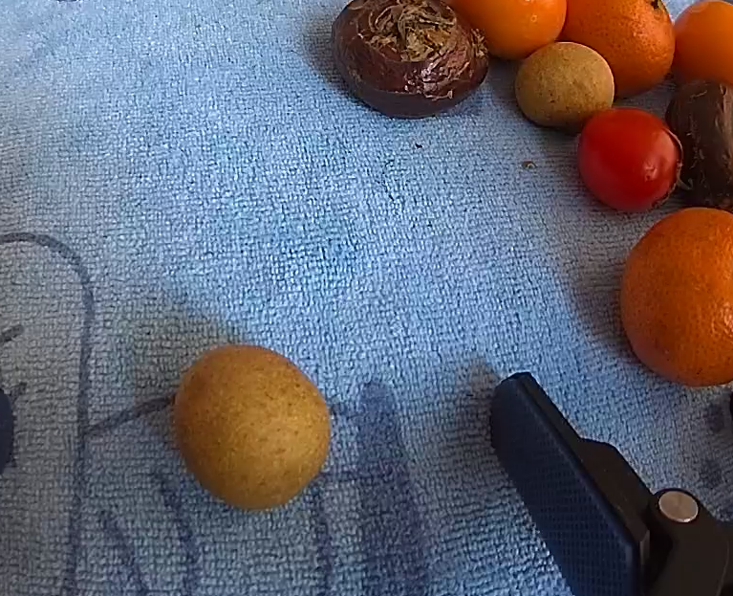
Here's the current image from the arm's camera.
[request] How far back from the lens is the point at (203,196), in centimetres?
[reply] 13.1 cm
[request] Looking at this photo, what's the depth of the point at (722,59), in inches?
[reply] 5.8 in
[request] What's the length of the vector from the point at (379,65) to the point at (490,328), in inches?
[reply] 2.7 in
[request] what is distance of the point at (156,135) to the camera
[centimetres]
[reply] 13.7 cm
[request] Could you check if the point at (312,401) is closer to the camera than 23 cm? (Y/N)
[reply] Y
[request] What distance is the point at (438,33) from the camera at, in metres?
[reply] 0.137 m
